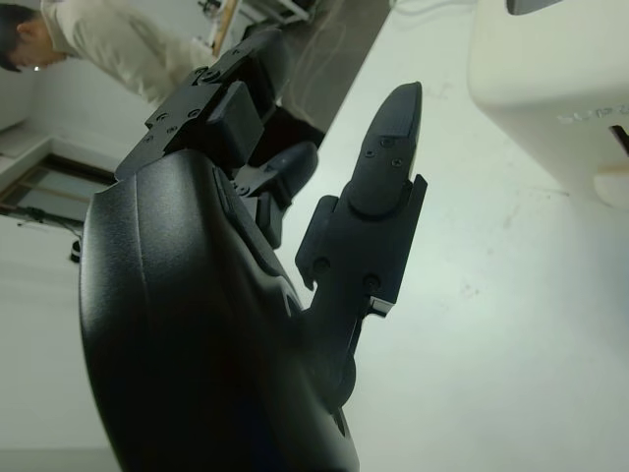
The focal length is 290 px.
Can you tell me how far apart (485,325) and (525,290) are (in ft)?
0.144

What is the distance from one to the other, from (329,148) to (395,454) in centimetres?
43.9

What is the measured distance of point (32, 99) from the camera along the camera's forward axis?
11.032ft

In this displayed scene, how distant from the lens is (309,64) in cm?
234.3

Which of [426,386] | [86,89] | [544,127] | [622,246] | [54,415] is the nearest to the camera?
[544,127]

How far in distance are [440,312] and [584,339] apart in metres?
0.106

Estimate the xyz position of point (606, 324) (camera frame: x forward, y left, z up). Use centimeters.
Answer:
(19.2, -20.4, -6.5)

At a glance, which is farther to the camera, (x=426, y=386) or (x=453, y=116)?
(x=453, y=116)

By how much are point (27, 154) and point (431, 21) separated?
14.414ft

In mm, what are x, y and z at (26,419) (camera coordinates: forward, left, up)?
(1127, 1133, -769)

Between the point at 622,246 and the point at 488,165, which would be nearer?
the point at 622,246

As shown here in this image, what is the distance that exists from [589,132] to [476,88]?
53 millimetres

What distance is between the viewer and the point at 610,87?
0.104m

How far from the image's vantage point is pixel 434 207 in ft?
1.047

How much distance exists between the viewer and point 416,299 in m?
0.308

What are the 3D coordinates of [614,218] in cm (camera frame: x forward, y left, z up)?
(20.3, -22.0, 0.7)

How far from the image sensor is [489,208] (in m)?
0.274

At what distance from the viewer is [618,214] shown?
7.93 inches

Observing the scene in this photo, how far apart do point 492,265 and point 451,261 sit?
3.7cm

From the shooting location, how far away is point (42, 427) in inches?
44.62

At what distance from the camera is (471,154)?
30.3 cm

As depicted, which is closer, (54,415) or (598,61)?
(598,61)

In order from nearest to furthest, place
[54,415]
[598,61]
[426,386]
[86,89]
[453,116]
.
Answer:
[598,61] < [426,386] < [453,116] < [54,415] < [86,89]
